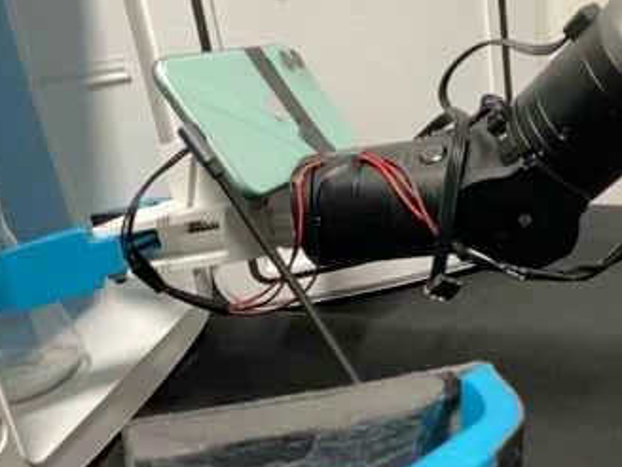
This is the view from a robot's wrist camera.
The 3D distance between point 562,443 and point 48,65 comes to 41 centimeters.
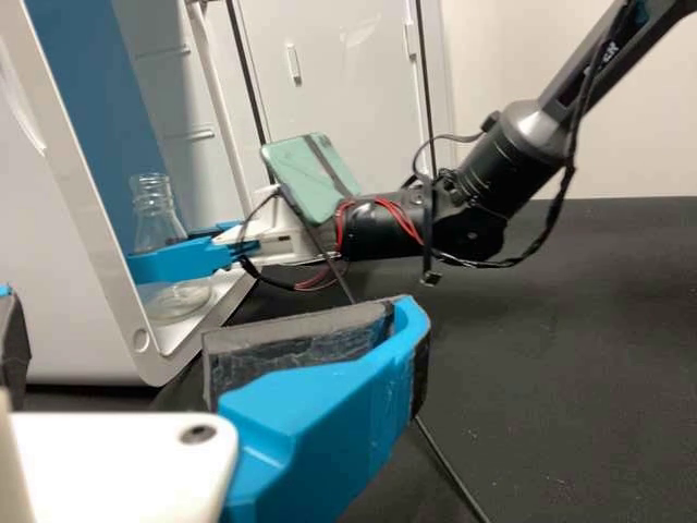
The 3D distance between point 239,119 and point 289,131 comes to 6 centimeters.
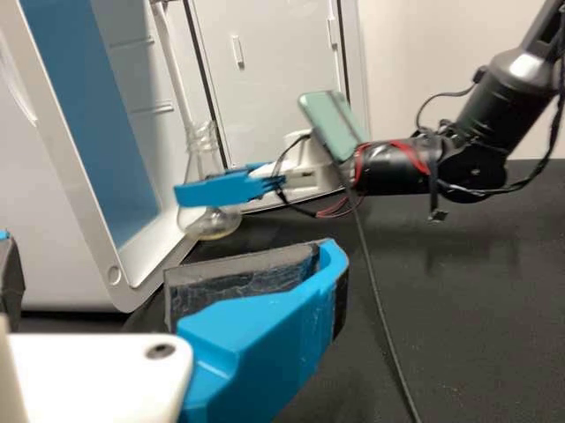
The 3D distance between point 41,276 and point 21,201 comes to 9 centimeters.
